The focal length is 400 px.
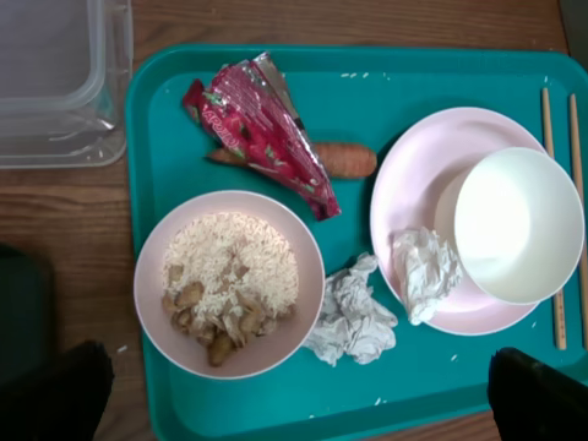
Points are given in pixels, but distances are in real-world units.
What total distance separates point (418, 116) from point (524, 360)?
0.937ft

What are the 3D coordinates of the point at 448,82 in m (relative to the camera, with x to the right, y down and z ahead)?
(0.135, -0.120, 0.344)

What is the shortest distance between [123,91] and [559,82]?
382 millimetres

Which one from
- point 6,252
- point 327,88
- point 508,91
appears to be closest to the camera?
point 6,252

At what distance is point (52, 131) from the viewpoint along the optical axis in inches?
10.48

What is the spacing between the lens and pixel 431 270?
0.290 meters

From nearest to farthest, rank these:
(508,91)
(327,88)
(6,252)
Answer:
1. (6,252)
2. (327,88)
3. (508,91)

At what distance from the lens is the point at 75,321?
0.907 feet

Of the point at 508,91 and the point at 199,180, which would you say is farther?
the point at 508,91

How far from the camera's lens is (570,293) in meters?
0.363

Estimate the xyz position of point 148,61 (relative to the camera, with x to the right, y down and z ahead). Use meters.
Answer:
(-0.100, -0.109, 0.275)

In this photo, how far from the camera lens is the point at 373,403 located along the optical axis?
0.319 m

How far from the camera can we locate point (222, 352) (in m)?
0.265

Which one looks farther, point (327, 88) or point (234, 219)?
point (327, 88)

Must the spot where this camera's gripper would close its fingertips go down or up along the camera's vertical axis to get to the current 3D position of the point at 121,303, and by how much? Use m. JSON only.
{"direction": "down", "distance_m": 0.025}

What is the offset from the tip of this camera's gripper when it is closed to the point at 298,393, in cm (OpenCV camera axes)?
(0.3, 10.0, 21.1)

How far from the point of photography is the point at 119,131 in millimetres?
280

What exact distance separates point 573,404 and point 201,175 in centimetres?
26.5

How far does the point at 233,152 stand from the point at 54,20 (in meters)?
0.155

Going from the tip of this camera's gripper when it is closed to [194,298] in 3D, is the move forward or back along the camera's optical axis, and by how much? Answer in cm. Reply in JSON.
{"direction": "forward", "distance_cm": 17.1}

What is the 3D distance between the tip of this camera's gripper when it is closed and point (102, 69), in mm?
170

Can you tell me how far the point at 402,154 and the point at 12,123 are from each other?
261 millimetres

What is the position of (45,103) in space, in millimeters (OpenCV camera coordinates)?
(-114, -54, 184)

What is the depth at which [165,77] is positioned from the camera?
0.290 meters

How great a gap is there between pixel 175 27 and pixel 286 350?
247 mm

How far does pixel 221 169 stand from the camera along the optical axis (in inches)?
11.74

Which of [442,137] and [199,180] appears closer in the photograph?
[199,180]
